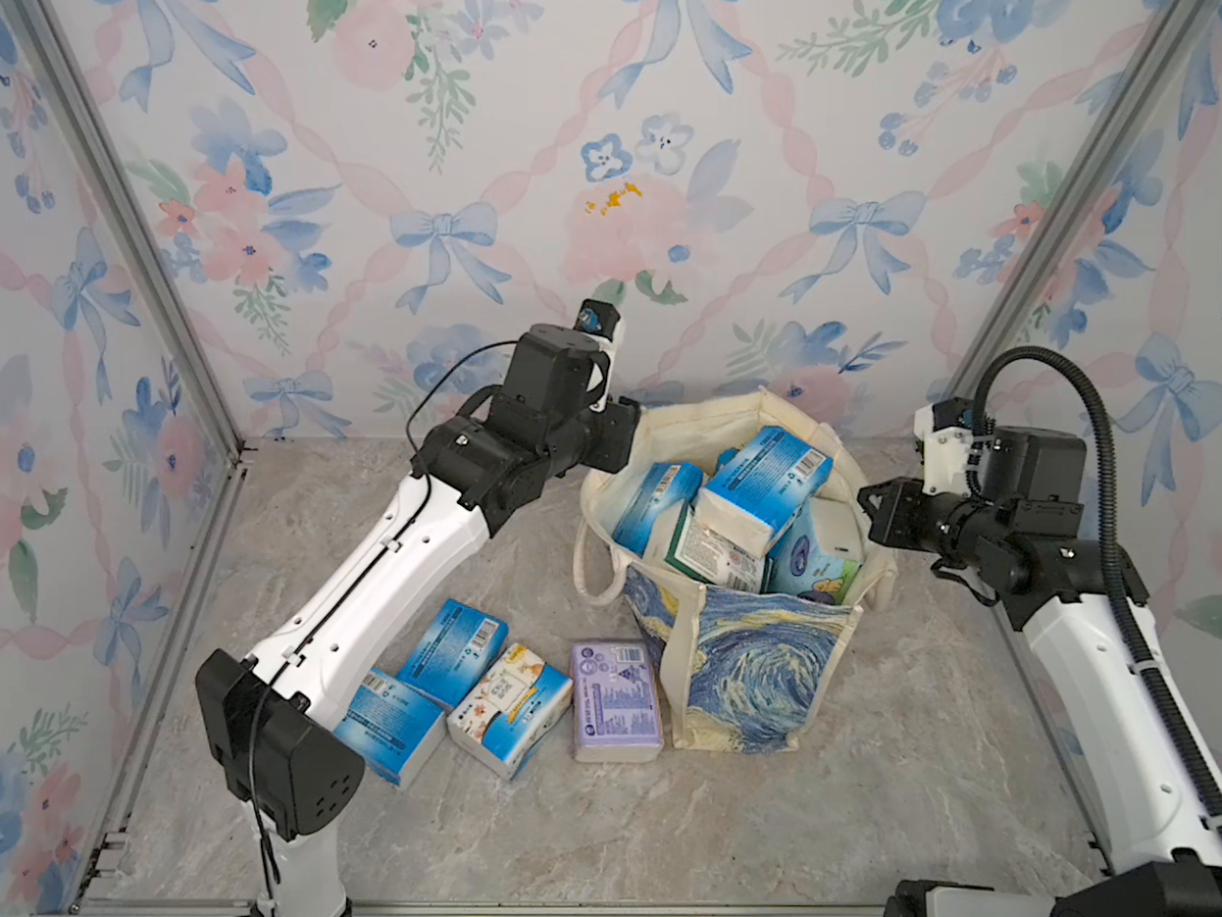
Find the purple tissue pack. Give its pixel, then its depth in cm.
(614, 673), 91.1 cm
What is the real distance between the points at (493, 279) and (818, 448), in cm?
51.0
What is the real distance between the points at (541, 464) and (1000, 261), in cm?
84.6
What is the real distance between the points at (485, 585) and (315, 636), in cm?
59.3
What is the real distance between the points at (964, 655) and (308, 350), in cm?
104.3
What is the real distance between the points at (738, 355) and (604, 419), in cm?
56.2
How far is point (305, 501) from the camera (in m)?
1.161
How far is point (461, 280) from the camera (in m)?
1.046
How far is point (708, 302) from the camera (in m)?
1.082
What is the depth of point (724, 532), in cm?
82.8
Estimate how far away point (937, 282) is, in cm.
104.6
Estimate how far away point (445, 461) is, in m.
0.540
